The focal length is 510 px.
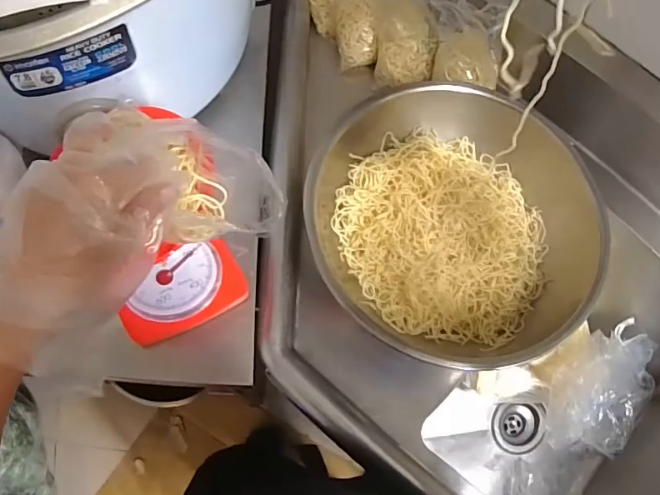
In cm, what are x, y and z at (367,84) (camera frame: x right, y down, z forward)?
(5.9, -25.1, 76.5)

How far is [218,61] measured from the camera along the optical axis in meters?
0.606

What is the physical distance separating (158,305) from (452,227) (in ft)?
1.161

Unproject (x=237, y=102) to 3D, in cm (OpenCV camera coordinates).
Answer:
(-13.6, -21.3, 72.5)

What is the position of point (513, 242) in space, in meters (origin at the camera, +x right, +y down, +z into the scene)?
(0.232, -0.003, 0.618)

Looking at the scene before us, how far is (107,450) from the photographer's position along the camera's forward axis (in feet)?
4.163

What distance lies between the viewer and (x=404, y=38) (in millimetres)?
693

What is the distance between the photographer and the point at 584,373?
80.3 cm

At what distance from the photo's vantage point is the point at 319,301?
0.643 metres

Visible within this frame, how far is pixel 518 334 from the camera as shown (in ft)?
1.866

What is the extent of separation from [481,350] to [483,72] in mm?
377

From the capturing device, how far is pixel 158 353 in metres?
0.658

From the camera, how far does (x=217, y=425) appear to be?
1322 millimetres

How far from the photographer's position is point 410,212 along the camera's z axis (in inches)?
23.61
